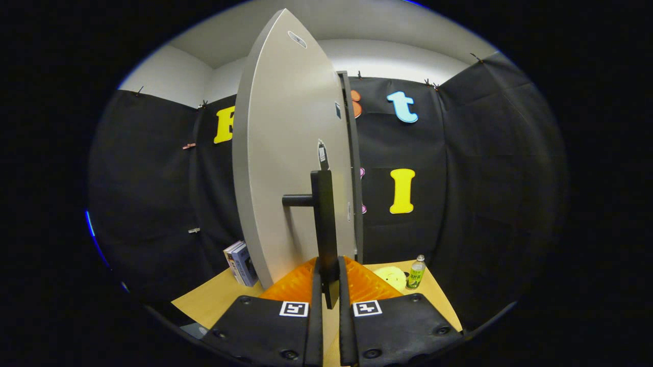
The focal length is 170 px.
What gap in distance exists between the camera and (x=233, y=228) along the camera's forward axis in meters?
0.905

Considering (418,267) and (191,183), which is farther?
(191,183)

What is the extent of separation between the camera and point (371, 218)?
100.4cm

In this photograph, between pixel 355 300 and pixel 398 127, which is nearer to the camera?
pixel 355 300

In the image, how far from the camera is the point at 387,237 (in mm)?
1016

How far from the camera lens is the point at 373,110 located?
35.62 inches

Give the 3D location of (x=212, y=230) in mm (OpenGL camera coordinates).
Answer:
(-803, -312, -903)

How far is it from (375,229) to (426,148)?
2.254ft

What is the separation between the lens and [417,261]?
1.815ft

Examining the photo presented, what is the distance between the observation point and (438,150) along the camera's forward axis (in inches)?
35.80

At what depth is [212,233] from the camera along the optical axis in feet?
2.956

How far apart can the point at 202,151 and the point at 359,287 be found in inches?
48.77

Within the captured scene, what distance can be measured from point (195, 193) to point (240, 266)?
0.698m

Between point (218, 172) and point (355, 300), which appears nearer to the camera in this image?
point (355, 300)

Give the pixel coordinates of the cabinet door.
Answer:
(290, 153)

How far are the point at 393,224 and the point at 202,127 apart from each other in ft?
4.996

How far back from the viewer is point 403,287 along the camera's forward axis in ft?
1.723

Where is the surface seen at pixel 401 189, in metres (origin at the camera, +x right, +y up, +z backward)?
(0.432, 0.006, -0.967)
